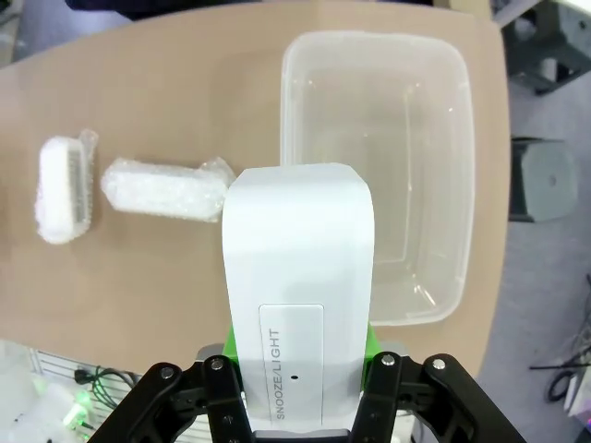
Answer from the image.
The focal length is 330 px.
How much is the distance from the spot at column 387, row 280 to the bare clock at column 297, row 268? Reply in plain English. Approximately 397mm.
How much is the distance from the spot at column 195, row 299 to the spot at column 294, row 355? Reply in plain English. Approximately 419mm.
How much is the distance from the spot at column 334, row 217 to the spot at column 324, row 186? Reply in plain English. Approximately 9mm.
